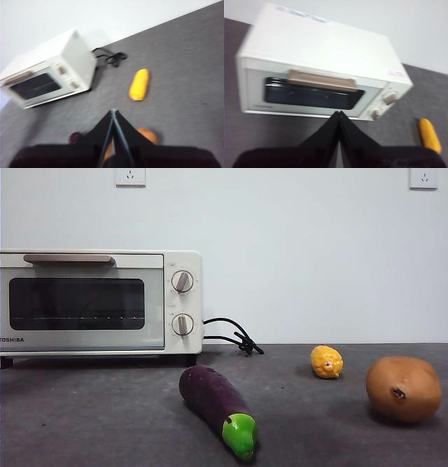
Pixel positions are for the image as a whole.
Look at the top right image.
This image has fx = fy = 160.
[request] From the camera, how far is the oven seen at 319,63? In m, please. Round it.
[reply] about 0.32 metres
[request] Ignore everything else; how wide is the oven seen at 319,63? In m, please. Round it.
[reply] about 0.37 metres
